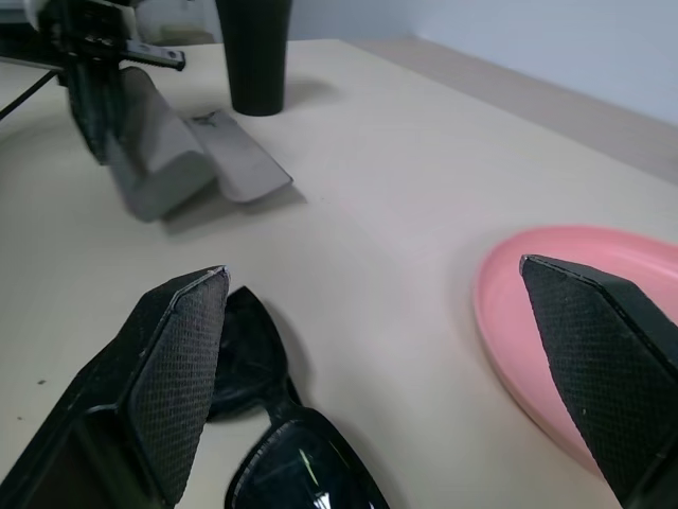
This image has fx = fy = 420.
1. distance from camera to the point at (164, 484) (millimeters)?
roughly 64 millimeters
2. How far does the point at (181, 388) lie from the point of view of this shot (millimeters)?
roughly 72 millimeters
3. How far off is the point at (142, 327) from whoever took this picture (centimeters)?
roughly 6.7 centimeters
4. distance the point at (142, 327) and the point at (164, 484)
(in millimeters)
roughly 25 millimeters
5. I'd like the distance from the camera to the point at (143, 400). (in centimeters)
roughly 6.0 centimeters
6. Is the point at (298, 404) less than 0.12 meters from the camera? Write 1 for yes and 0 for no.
0
